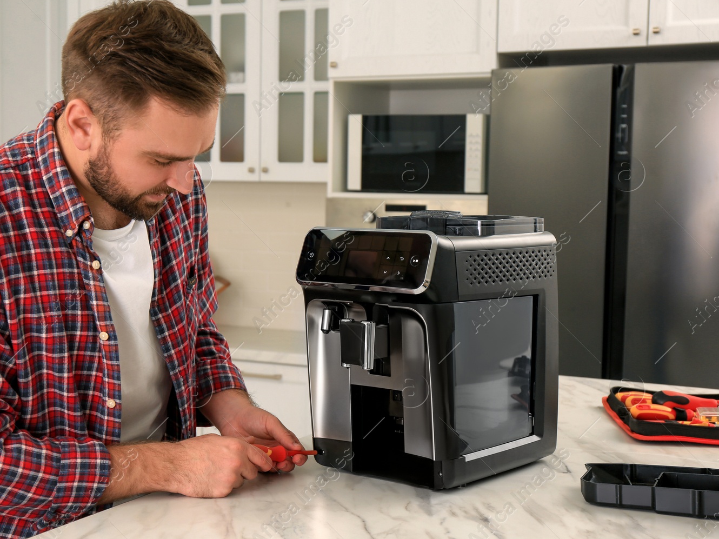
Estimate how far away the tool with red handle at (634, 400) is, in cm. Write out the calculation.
Endpoints: (617, 399), (652, 396)
Real size ≈ 6.5 cm
Size in pixels = √((652 - 617)² + (399 - 396)²) = 35 px
Focal length ≈ 770 px
Depth = focal length × real size / size in pixels = 770 × 6.5 / 35 = 143.0 cm
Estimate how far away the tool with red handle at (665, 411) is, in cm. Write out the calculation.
Endpoints: (630, 412), (694, 412)
Real size ≈ 11.2 cm
Size in pixels = 694 - 630 = 64 px
Depth = focal length × real size / size in pixels = 770 × 11.2 / 64 = 134.8 cm
